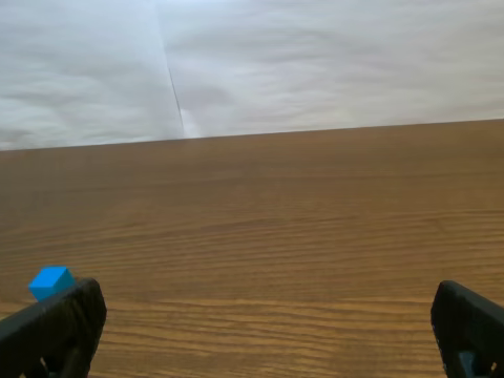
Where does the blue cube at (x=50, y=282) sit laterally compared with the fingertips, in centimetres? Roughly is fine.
Roughly 21 cm to the left.
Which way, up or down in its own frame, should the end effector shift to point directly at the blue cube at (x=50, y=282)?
Move the gripper down.
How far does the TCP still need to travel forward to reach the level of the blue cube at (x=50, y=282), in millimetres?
That'd be 172 mm.
